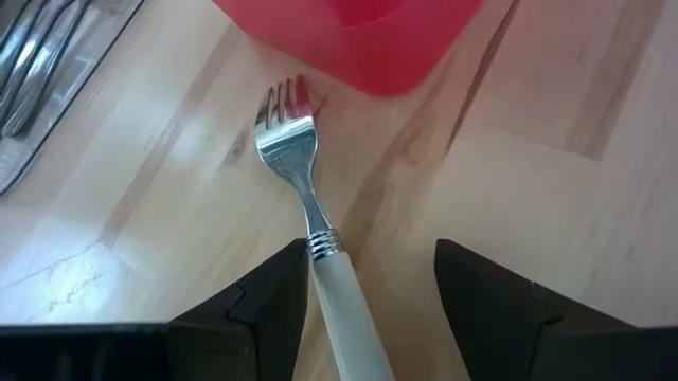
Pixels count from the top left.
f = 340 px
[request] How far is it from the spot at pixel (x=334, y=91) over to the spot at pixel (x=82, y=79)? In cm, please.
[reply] approx. 16.5 centimeters
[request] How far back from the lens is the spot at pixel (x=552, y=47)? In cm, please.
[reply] approx. 12.0 centimeters
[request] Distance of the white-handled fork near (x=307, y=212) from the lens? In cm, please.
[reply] approx. 12.5 centimeters
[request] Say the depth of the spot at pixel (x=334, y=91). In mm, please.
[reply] approx. 143 millimeters
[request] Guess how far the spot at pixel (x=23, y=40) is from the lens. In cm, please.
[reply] approx. 23.4 centimeters
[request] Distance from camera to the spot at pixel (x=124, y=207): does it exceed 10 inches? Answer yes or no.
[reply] no
